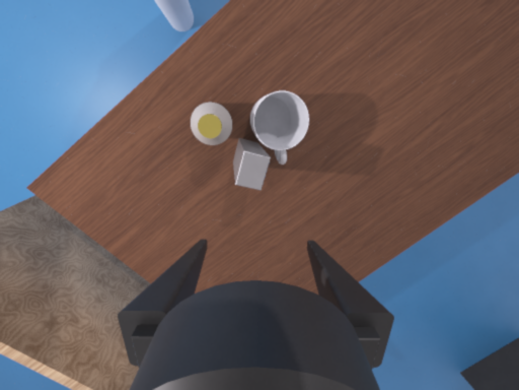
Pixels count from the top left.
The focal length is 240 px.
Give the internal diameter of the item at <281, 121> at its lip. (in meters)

0.079 m

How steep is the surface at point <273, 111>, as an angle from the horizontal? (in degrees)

0°

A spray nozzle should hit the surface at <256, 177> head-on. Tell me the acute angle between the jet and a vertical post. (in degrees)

0°

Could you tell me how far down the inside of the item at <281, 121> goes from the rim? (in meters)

0.089 m

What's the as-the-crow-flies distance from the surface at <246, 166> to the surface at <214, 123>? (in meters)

0.067 m

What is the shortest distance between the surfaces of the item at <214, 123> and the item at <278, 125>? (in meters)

0.030 m

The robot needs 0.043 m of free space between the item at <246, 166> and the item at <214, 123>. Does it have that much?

nope

